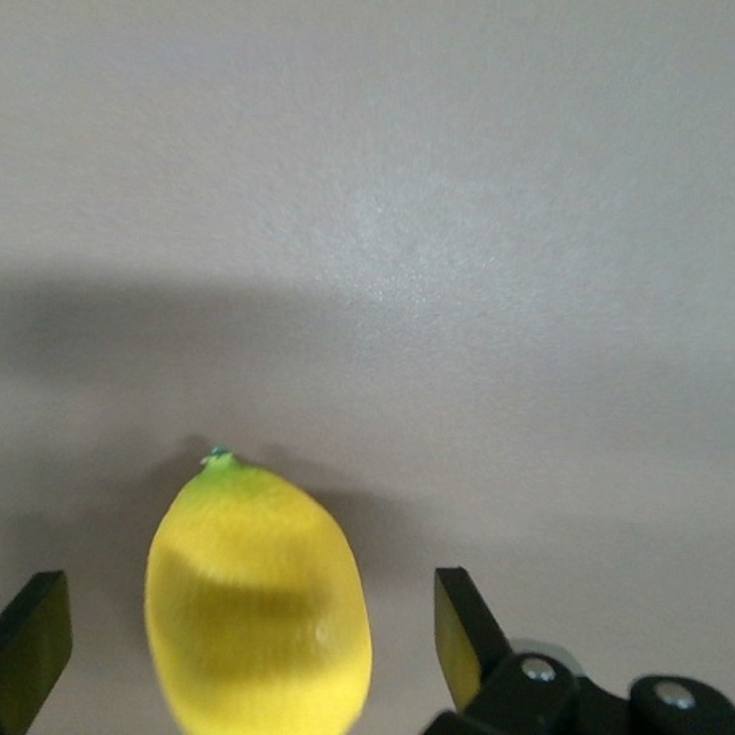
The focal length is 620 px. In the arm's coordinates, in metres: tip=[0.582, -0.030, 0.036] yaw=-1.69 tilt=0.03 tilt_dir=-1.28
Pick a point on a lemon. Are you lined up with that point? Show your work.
Lemon: pixel (255, 607)
Spot straight below the gripper: (253, 578)
Error right in the image ≈ 0.001 m
Error up in the image ≈ -0.001 m
Image right, in the arm's axes = (cos(yaw), sin(yaw)) = (cos(-1.69), sin(-1.69)) = (-0.119, -0.993)
Image up, in the arm's axes = (-sin(yaw), cos(yaw)) = (0.993, -0.119)
Move = error right * image right + error up * image up = 0.001 * (-0.119, -0.993) + (-0.001) * (0.993, -0.119) = (-0.001, -0.001) m
New position = tip + move = (0.582, -0.030) + (-0.001, -0.001) = (0.581, -0.031) m
Length of the move = sqrt((-0.001)^2 + (-0.001)^2) = 0.001 m
Lined up (within 0.02 m)? 0.001 < 0.02, so yes
